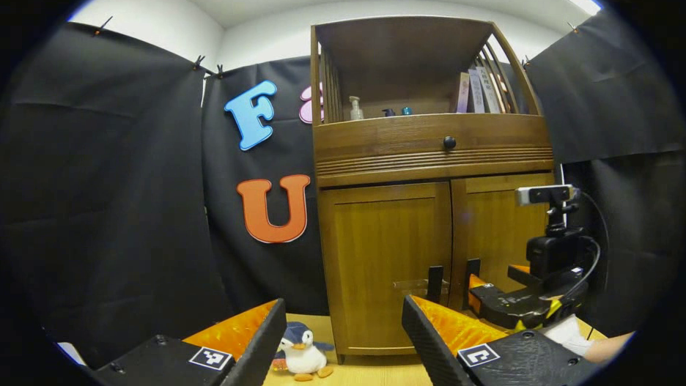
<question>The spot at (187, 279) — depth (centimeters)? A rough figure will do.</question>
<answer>68 centimetres.</answer>
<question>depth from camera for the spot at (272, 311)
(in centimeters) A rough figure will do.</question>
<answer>12 centimetres.</answer>
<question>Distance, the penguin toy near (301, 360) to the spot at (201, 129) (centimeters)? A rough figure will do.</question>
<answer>106 centimetres.</answer>
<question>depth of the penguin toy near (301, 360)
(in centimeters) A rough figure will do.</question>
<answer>38 centimetres.</answer>
